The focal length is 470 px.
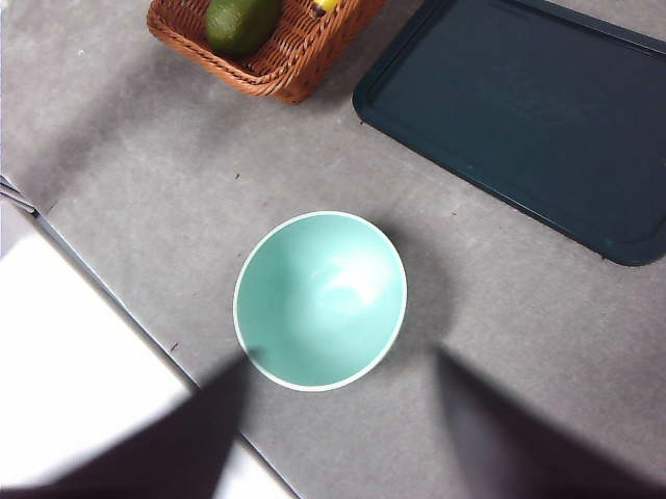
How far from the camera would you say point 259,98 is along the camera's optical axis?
0.453 meters

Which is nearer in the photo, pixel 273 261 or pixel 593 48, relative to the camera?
pixel 273 261

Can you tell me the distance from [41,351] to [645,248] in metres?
0.490

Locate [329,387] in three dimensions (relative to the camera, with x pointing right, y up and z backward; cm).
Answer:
(-0.7, -8.4, -28.1)

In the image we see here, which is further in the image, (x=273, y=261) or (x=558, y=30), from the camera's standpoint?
(x=558, y=30)

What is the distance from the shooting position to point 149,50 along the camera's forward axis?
20.54 inches

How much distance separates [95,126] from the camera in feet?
1.658

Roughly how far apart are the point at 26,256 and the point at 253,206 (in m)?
0.245

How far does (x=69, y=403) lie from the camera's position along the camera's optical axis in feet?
1.297

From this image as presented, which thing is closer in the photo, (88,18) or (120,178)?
(120,178)

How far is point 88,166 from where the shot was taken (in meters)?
0.487

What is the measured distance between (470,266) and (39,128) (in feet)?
1.632

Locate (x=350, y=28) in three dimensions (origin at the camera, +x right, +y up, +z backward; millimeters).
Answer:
(8, 195, -417)

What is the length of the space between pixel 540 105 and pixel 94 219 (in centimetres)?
41.5

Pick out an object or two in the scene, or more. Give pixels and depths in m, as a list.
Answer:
- teal bowl (319, 300): 0.362 m

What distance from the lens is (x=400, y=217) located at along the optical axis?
37.0 cm

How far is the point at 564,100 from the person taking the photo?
0.359 metres

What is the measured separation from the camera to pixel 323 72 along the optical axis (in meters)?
0.432
